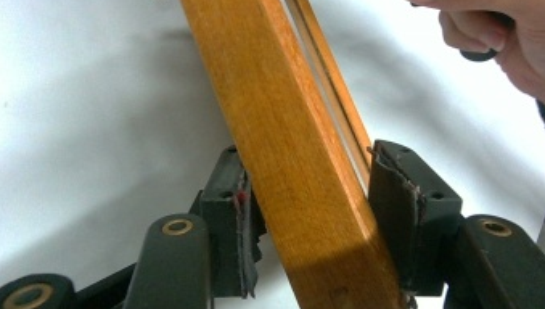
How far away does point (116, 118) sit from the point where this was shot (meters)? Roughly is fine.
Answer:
Point (116, 118) sits about 0.15 m away.
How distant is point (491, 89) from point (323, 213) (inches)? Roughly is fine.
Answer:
Roughly 13 in in a straight line.
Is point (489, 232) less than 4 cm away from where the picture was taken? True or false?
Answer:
False.
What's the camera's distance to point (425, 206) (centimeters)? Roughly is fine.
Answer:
Roughly 7 cm from the viewpoint.
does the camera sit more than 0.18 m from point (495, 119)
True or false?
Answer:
True.
